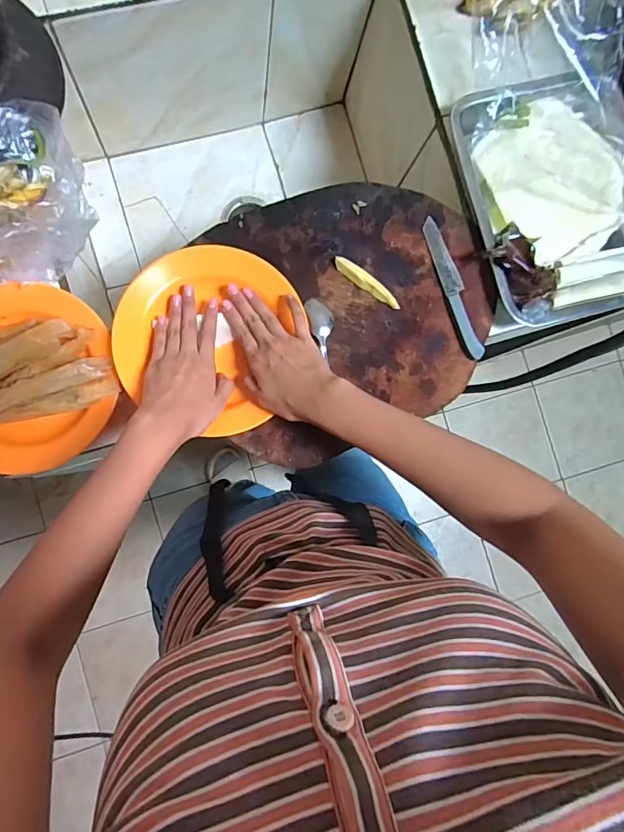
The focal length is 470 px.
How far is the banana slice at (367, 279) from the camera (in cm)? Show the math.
Edges: (334, 257), (400, 308)
Real size across the view ≈ 10.1 cm
Size in pixels = √((400 - 334)² + (308 - 257)²) = 83 px
Depth = focal length · real size / size in pixels = 470 · 10.1 / 83 = 57.2 cm
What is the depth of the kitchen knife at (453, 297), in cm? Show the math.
Edges: (426, 217), (480, 361)
Real size across the view ≈ 18.9 cm
Size in pixels = √((480 - 426)² + (361 - 217)²) = 154 px
Depth = focal length · real size / size in pixels = 470 · 18.9 / 154 = 57.7 cm
